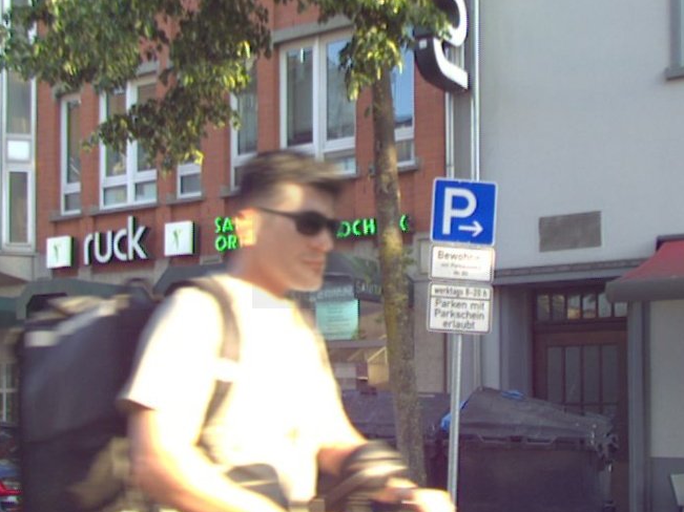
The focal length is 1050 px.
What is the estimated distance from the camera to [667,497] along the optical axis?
32.6 feet

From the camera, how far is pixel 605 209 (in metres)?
10.6

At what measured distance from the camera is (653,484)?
9.98 meters

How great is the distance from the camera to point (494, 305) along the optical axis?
6781 millimetres

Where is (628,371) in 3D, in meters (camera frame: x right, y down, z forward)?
(2.87, 1.15, 10.53)

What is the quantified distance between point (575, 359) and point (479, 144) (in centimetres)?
241

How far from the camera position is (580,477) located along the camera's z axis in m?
7.74

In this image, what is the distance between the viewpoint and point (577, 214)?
10767 mm

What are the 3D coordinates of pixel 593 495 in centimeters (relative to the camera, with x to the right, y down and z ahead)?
(184, 171, 761)

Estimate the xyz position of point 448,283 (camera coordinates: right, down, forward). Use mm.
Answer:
(678, 187, 6763)

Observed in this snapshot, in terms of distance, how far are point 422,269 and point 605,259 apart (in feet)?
13.8

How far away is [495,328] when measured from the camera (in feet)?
22.1

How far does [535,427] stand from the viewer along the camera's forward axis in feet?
26.1

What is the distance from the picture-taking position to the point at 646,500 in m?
9.97
